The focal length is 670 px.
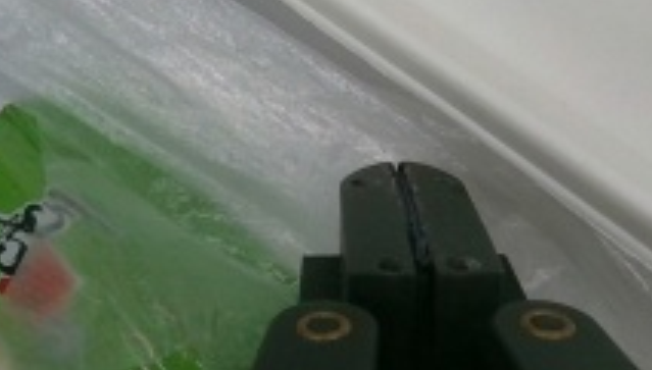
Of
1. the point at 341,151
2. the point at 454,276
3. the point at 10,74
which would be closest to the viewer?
the point at 454,276

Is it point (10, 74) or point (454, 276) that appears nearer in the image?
point (454, 276)

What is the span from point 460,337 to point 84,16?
0.302 ft

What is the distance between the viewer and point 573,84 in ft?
0.391

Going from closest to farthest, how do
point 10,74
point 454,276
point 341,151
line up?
point 454,276
point 341,151
point 10,74

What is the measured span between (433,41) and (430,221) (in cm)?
5.1

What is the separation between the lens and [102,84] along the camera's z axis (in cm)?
11.6

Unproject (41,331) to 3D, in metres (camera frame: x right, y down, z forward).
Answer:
(-0.039, 0.020, 0.094)

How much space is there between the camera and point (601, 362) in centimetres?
6.4

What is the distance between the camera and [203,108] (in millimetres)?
109

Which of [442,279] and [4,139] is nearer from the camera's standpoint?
[442,279]

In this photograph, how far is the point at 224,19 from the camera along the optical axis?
122mm

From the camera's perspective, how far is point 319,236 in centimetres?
9.7

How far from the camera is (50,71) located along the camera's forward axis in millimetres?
121

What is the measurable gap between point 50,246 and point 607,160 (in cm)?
8.3

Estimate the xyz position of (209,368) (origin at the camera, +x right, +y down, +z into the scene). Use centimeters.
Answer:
(-1.4, 2.2, 7.8)

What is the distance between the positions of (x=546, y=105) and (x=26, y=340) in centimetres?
8.9

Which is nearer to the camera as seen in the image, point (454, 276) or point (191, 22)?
point (454, 276)

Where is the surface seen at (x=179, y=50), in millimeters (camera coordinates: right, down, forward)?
(-25, -23, 118)

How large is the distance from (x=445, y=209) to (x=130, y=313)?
1.77 inches

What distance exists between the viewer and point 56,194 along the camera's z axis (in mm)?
101

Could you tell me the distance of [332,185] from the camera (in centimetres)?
10.1

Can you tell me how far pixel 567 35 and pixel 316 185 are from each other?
5.9cm
